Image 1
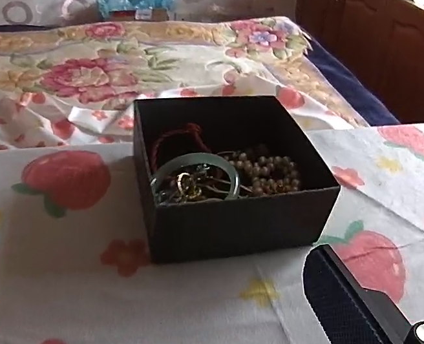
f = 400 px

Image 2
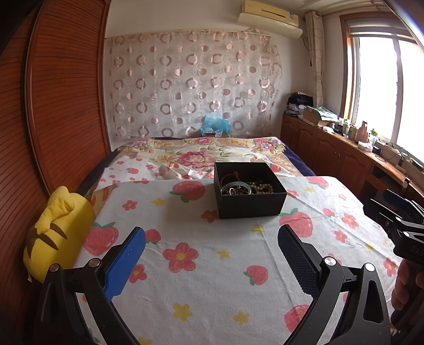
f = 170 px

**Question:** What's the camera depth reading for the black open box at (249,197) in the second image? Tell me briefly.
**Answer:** Around 27.8 centimetres.

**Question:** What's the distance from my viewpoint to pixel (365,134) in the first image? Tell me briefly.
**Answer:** About 43.0 centimetres.

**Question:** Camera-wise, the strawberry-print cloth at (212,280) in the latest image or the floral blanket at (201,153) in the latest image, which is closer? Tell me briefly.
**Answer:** It looks like the strawberry-print cloth is nearer.

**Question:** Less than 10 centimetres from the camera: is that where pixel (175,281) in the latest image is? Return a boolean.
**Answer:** False

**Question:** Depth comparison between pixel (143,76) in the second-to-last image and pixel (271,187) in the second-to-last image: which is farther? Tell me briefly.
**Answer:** That's pixel (143,76) in the second-to-last image.

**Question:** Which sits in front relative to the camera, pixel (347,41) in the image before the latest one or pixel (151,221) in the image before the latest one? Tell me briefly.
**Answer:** It's pixel (151,221) in the image before the latest one.

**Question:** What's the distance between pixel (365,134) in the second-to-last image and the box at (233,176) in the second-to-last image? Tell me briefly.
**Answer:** 21.6 centimetres

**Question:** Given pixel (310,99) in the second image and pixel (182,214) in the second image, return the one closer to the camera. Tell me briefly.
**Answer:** Going with pixel (182,214) in the second image.

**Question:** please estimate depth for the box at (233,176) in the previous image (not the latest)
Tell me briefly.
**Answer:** Maybe 29.1 centimetres.

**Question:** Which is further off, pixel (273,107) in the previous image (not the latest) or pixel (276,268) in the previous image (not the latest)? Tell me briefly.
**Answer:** Pixel (273,107) in the previous image (not the latest) lies farther out.

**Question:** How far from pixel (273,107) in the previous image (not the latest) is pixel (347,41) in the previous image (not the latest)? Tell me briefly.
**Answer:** The distance is about 176.2 centimetres.

